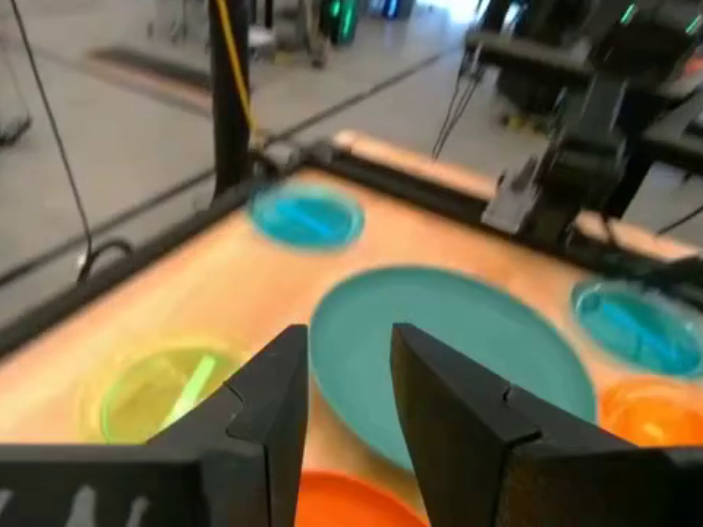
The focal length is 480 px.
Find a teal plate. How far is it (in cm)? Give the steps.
Pixel: (303, 214)
Opposite edges: (251, 217), (362, 217)
Size in the image = 362 - 251 = 111 px
Physical size ≈ 15.3 cm
Distance from the camera = focal length * physical size / size in the image = 480 * 15.3 / 111 = 66.2 cm
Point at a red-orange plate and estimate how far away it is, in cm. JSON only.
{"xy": [339, 502], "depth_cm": 32.6}
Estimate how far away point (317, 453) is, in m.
0.38
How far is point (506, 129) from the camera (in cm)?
363.0
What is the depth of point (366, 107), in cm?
358.3
